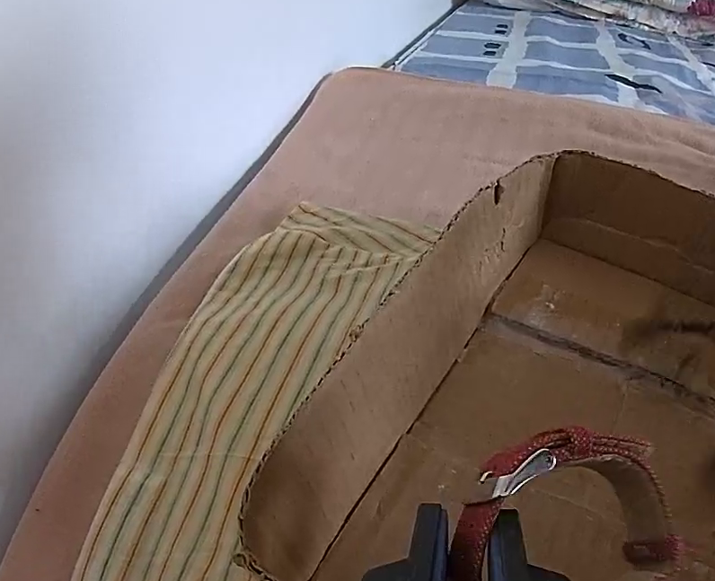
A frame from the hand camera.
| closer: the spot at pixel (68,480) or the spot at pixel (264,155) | the spot at pixel (68,480) |
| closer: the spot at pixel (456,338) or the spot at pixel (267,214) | the spot at pixel (456,338) |
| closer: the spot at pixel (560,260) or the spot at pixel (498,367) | the spot at pixel (498,367) |
